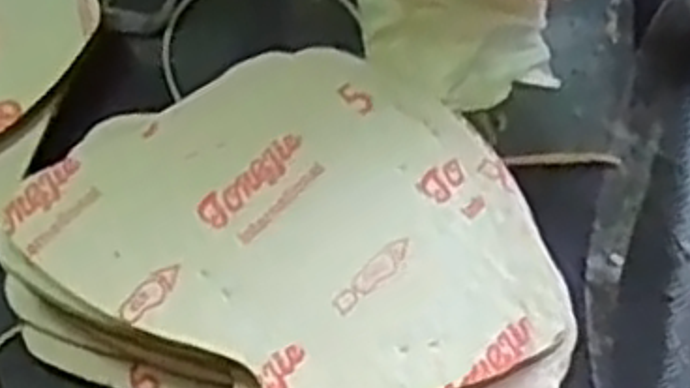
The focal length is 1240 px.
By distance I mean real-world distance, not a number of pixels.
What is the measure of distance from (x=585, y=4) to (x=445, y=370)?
0.143m

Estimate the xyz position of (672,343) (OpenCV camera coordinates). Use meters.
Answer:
(0.102, 0.047, 0.390)

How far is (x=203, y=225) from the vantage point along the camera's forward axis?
35.5 centimetres

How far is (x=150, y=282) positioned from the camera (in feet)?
1.132

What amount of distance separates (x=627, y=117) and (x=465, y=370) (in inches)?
4.99

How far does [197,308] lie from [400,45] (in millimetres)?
130

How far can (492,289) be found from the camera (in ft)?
1.152

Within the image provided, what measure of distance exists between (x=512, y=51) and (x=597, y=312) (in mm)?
94

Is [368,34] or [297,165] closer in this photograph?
[297,165]

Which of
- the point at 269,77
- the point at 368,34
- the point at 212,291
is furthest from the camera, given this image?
the point at 368,34

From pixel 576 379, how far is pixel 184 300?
4.95 inches

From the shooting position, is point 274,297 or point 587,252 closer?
point 274,297

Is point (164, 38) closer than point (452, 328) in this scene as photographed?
No

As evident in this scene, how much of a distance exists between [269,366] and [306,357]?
0.42 inches

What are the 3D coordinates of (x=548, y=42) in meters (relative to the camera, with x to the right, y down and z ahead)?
(0.069, -0.051, 0.425)

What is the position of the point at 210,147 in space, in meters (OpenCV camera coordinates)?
(-0.040, -0.014, 0.368)

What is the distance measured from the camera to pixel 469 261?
1.163 ft

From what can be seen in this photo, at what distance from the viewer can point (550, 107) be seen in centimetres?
43.1

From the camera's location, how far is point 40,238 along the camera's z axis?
1.144 feet

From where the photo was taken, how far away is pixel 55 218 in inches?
13.86

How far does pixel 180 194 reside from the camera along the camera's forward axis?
1.178 ft

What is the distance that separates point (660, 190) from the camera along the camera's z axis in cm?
41.4

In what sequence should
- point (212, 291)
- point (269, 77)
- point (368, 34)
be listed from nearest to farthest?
point (212, 291) < point (269, 77) < point (368, 34)
